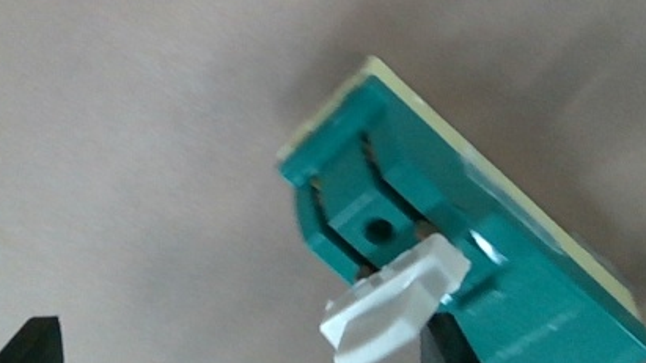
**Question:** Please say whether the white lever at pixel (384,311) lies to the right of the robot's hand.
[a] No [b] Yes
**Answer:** [b]

